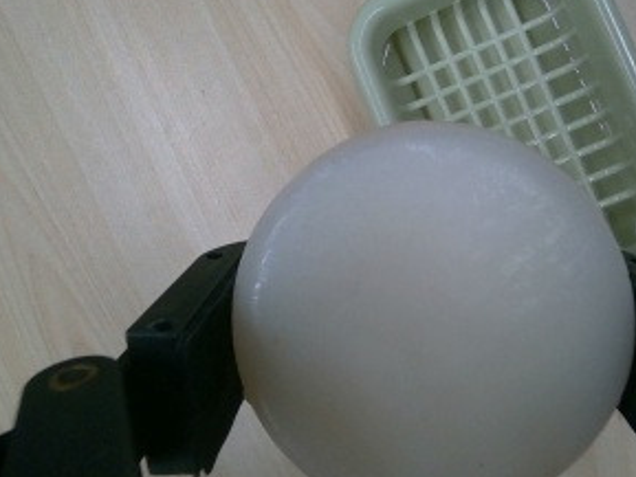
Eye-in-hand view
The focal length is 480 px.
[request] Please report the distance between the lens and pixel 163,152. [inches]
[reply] ~8.2 in
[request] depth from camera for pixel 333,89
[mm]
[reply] ~192 mm
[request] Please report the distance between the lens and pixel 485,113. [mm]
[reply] ~169 mm
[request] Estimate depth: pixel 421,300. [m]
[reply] ~0.071 m
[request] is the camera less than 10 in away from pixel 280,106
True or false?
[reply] true
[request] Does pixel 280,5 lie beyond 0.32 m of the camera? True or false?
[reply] false
